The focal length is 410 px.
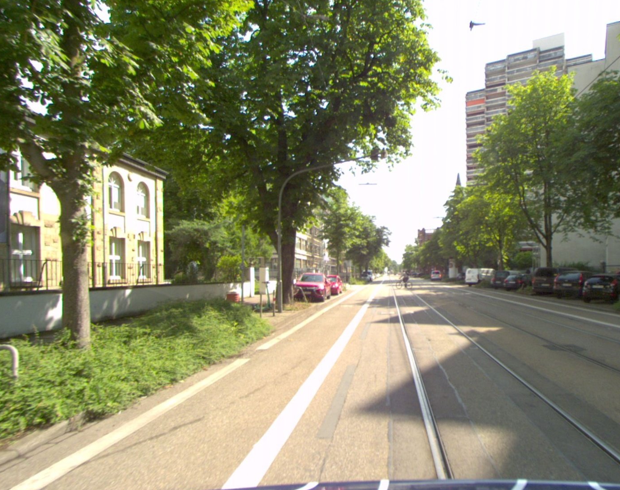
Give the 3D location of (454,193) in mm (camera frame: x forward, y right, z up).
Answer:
(54998, 20716, 7273)

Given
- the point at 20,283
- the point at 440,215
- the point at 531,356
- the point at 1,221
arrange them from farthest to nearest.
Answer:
the point at 440,215 > the point at 20,283 > the point at 1,221 > the point at 531,356

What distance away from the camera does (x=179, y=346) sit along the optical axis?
26.4 ft

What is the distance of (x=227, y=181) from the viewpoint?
20975mm

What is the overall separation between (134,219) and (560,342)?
23.5 m

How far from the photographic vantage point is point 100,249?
22679 mm

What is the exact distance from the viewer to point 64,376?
575 centimetres

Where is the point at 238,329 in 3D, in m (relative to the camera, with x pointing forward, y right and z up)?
(10.60, -1.67, -2.15)

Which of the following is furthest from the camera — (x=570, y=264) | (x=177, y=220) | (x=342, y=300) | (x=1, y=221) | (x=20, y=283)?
(x=570, y=264)

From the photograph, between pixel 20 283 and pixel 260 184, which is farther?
pixel 20 283

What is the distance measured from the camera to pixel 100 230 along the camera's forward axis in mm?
22769

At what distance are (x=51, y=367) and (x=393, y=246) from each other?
7433 centimetres

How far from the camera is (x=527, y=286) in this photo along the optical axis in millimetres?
28742

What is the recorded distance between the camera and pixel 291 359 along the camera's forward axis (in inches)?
330

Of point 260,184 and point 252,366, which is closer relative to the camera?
point 252,366

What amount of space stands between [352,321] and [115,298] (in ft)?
24.4

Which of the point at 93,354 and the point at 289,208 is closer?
the point at 93,354

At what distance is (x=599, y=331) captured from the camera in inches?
378

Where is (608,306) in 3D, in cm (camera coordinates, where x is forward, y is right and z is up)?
(1580, 1335, -269)

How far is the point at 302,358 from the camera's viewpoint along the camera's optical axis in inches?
333

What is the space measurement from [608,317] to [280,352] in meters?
11.5

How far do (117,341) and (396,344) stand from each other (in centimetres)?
541

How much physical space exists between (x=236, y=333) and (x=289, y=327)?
153 inches
